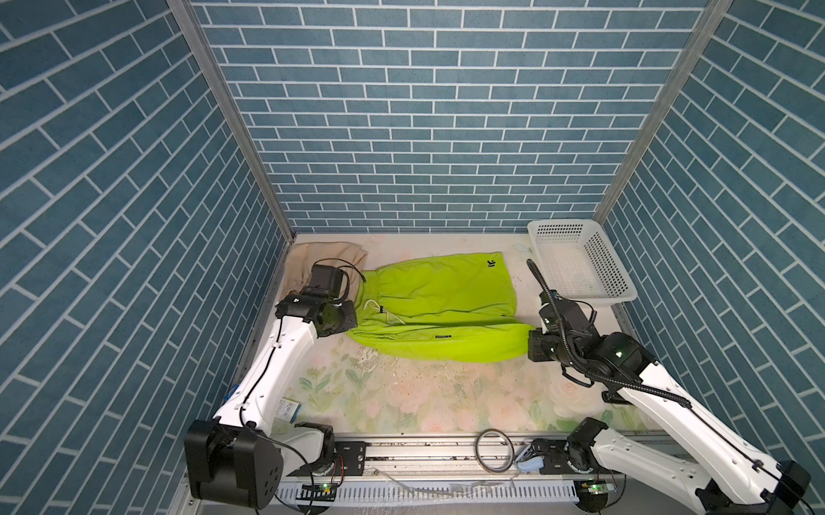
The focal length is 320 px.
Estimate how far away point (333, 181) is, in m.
1.11
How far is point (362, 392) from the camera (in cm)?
85.8
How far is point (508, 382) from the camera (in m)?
0.88
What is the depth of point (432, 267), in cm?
111.6
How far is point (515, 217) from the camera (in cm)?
124.2
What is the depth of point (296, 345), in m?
0.50
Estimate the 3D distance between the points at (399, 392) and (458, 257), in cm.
52.7
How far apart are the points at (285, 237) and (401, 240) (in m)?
0.47
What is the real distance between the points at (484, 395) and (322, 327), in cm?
50.3
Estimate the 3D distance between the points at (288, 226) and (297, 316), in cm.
81.4
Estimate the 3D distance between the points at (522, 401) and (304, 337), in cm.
61.0
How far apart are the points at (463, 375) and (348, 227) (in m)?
0.73
